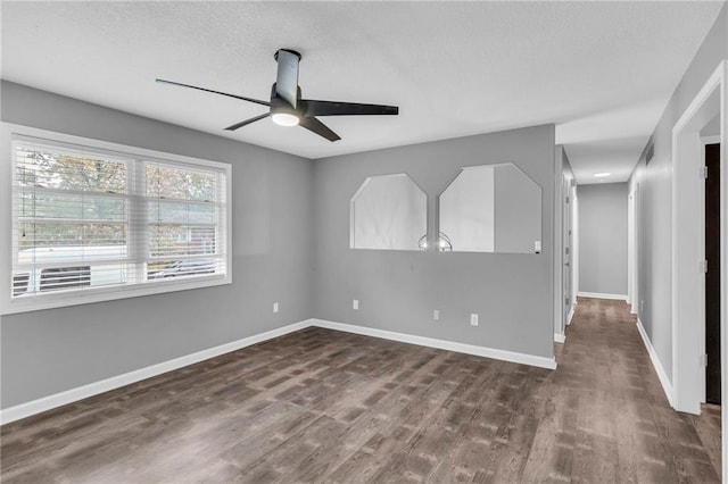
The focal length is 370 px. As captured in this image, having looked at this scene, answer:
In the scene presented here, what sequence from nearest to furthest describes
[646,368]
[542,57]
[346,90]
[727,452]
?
[727,452] → [542,57] → [346,90] → [646,368]

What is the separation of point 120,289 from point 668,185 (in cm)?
482

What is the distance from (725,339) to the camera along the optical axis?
1.72m

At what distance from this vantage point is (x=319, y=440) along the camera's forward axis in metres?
2.44

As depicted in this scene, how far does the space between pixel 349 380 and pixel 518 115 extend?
297cm

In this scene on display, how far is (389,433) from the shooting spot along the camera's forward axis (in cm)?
253

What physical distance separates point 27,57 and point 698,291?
4.85m

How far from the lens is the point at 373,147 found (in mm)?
4855

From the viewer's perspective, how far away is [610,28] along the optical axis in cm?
201

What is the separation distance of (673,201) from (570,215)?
3.34m

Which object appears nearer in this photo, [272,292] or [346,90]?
[346,90]

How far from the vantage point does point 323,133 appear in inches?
105

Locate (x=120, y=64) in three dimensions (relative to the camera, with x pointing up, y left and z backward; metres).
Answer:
(1.18, 1.62, -2.45)

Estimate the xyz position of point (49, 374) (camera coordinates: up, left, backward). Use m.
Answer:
(-1.03, 2.45, -2.87)

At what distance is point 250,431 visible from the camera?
2.56 m

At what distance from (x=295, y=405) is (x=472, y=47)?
2.86m

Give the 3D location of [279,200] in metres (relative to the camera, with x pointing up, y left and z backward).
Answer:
(0.56, 1.15, -5.00)

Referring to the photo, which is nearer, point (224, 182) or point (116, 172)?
point (116, 172)

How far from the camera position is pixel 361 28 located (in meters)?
2.03

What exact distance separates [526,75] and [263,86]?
76.1 inches

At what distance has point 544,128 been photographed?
3777 millimetres

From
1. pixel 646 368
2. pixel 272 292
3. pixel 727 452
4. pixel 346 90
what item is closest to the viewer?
pixel 727 452

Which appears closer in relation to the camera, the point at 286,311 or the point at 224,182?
the point at 224,182
